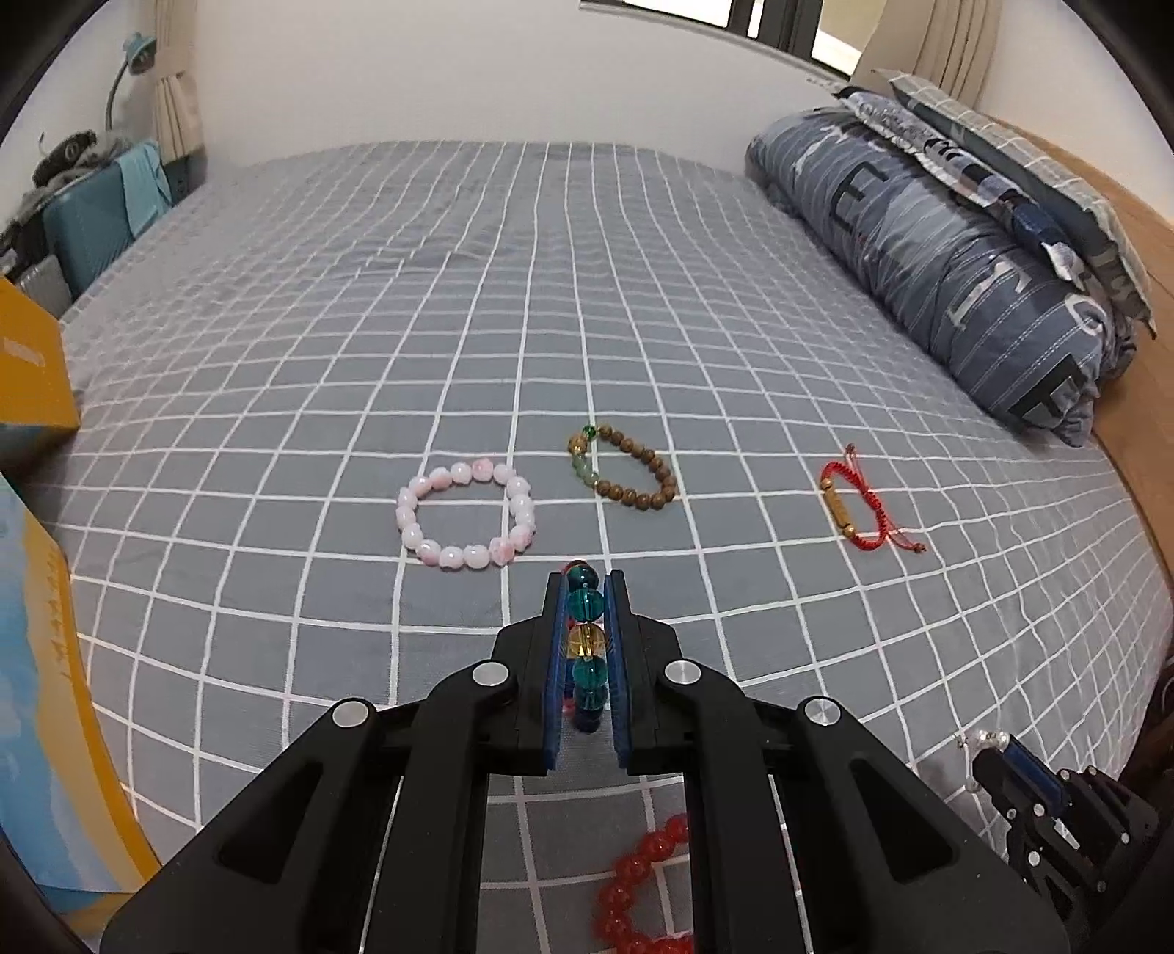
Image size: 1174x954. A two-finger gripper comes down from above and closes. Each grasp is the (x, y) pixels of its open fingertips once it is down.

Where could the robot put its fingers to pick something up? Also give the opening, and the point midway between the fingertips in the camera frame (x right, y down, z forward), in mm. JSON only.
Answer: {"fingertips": [[381, 521], [551, 503]], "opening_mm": 90, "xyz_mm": [-60, 15, 226]}

